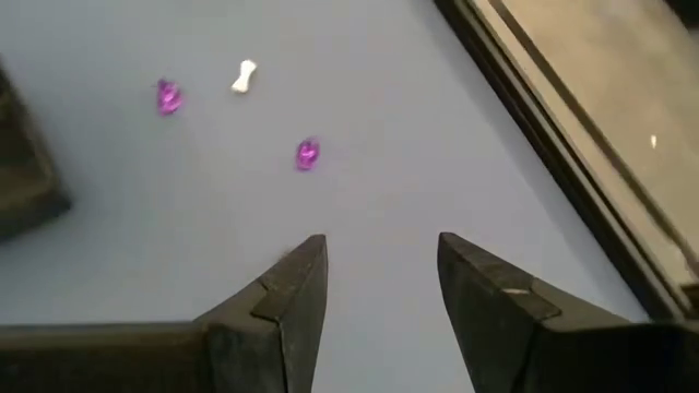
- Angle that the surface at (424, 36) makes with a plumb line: 90°
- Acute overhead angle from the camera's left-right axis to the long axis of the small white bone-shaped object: 78°
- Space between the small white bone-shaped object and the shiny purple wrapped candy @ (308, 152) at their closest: 54 mm
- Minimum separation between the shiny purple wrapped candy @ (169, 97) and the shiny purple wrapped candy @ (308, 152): 84 mm
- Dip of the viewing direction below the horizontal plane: 66°
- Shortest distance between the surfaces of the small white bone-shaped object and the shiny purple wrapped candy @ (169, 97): 34 mm
